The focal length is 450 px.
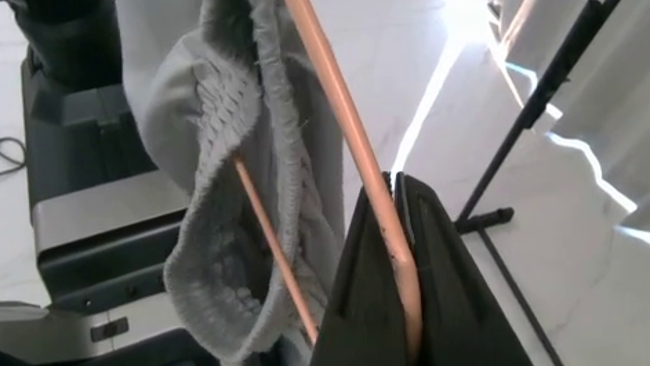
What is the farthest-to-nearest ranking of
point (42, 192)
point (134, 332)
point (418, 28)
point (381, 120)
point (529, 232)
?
point (418, 28) > point (381, 120) > point (529, 232) > point (42, 192) > point (134, 332)

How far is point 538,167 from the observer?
1.487m

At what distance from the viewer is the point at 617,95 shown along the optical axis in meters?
1.374

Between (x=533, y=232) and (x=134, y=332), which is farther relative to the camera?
(x=533, y=232)

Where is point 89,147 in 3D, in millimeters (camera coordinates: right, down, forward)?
(-231, -35, 455)

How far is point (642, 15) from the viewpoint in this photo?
4.064 ft

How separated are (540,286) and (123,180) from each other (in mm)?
1171

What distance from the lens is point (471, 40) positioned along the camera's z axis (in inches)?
72.93

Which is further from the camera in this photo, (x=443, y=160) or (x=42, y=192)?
(x=443, y=160)

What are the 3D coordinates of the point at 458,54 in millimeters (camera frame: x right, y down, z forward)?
(543, -521, 1793)

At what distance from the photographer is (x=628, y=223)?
4.421 ft

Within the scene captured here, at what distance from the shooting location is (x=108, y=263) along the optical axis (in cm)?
39.5

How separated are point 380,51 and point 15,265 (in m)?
1.364

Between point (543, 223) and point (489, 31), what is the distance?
95.6 cm

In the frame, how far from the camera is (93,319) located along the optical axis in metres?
0.373

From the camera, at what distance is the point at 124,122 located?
469 millimetres

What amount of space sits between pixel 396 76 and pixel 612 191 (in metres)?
0.855

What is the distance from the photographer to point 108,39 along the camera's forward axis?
456 mm

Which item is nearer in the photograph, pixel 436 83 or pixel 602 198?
pixel 602 198

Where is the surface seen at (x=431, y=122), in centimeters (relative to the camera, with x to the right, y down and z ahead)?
(37.5, -21.4, 156.4)

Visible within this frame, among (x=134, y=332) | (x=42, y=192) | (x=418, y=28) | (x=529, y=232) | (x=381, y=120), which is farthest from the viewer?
(x=418, y=28)

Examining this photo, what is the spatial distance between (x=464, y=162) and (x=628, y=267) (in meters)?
0.594

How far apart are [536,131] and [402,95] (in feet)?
1.653
